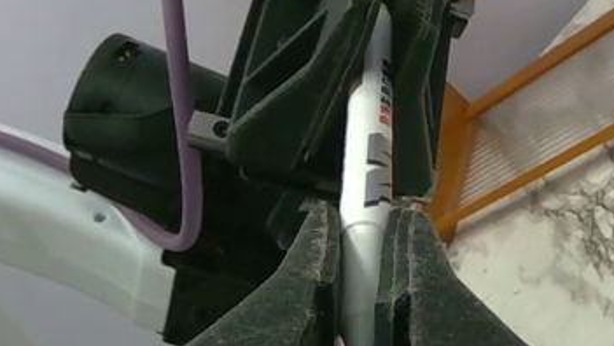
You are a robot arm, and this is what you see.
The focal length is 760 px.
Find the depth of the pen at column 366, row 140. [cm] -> 15.5
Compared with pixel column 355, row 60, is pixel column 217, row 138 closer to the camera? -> no
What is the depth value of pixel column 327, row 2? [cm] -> 20.3
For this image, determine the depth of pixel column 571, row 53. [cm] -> 67.3
